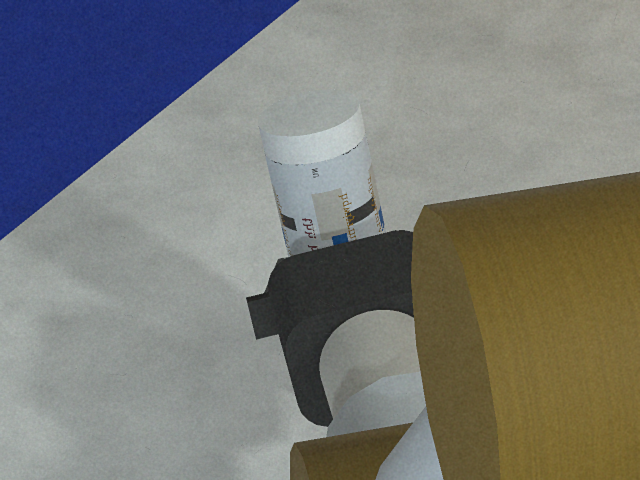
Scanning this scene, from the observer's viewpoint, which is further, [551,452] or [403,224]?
[403,224]

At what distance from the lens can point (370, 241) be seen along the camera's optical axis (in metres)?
1.014

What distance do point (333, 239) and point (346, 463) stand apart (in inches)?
9.60

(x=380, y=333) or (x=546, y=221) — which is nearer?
(x=546, y=221)

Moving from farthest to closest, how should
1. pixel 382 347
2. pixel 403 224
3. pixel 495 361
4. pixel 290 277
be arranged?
pixel 403 224 → pixel 290 277 → pixel 382 347 → pixel 495 361

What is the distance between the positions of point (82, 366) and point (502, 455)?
2.192 feet

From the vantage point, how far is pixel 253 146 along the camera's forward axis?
1.342 metres

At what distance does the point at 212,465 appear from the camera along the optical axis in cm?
109.9

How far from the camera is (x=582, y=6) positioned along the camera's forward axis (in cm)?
146.6

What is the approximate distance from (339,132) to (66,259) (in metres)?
0.282

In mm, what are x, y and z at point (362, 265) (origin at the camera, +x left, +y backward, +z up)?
(-19, -995, -12)

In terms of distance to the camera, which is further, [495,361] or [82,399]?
[82,399]

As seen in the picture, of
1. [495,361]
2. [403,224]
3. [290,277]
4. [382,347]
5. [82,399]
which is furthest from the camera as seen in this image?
[403,224]

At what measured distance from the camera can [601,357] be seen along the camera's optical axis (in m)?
0.526

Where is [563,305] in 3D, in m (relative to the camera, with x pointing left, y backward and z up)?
(-0.059, -0.528, -0.016)

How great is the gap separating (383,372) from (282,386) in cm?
23.9

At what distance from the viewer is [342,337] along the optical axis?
0.954 m

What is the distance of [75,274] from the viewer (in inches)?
48.81

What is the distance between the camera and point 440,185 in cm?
129.7

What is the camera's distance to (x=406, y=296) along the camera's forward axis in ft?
3.165

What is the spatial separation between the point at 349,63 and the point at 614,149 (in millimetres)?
197

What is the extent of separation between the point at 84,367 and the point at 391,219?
21.2 centimetres

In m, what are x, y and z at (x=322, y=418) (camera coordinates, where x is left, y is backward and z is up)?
(-0.001, -0.986, -0.081)
